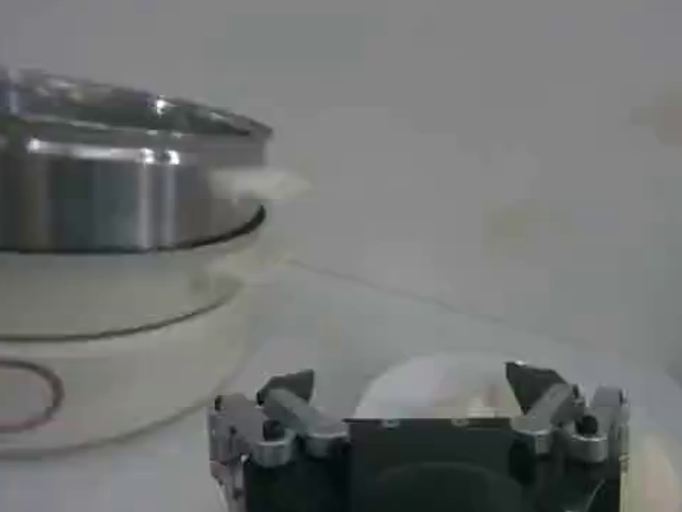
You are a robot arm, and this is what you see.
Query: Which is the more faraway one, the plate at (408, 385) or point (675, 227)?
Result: point (675, 227)
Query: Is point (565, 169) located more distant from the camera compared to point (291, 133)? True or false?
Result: false
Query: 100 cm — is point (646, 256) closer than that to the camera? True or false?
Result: true
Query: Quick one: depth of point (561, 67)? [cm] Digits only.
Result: 56.7
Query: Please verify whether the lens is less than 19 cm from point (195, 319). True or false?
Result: false
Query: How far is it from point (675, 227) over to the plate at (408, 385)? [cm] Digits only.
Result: 43.4
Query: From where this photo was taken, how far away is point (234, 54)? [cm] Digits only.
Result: 70.2
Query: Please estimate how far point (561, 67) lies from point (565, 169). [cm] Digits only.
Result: 12.8
